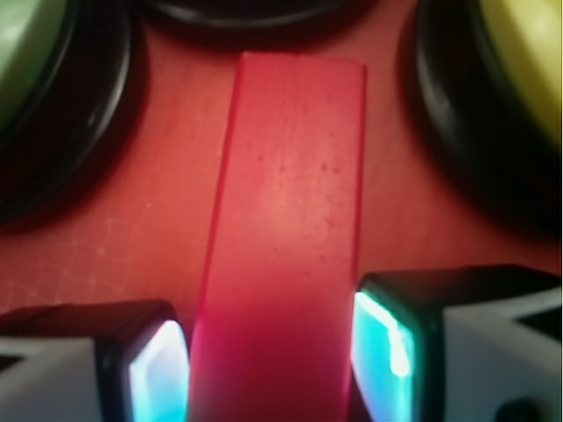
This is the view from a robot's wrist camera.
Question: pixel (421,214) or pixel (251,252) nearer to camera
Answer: Pixel (251,252).

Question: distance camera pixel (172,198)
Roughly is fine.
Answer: 4 inches.

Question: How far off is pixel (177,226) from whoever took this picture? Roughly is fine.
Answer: 4 inches.

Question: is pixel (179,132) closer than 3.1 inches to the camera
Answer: No.

